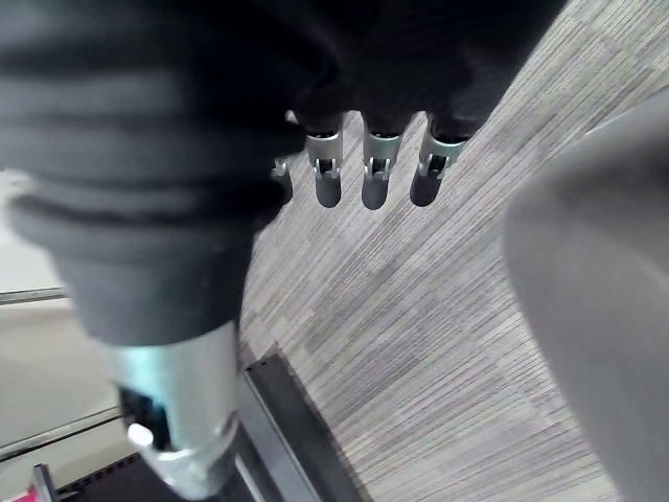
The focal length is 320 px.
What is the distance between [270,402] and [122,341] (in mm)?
824

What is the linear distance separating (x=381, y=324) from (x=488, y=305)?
0.225 m

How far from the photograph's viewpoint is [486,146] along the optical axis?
539mm

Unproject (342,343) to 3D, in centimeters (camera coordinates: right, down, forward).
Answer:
(3.9, 19.5, 76.4)

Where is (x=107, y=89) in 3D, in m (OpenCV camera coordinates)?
(-0.028, -0.022, 0.040)

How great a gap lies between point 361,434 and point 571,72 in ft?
2.621

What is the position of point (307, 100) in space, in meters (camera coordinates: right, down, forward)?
(-0.004, -0.034, 0.067)

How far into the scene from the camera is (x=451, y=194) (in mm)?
583

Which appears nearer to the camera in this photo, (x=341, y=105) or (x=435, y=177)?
(x=341, y=105)

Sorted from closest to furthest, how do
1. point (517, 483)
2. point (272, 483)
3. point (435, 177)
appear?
point (435, 177) < point (517, 483) < point (272, 483)

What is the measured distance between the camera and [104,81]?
4.0cm

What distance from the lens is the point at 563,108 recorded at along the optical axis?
1.547 feet

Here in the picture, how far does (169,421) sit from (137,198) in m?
0.050

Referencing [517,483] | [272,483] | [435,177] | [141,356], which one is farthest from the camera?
[272,483]

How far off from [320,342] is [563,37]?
738 mm

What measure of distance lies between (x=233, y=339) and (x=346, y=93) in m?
0.063

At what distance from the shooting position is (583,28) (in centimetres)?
44.9

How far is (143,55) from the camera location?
0.129 feet

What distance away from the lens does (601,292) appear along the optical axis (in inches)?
8.23

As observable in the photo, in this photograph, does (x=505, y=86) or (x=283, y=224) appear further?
(x=283, y=224)

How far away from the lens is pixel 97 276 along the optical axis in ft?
0.178

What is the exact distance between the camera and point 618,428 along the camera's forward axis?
8.26 inches

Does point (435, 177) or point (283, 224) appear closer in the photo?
point (435, 177)
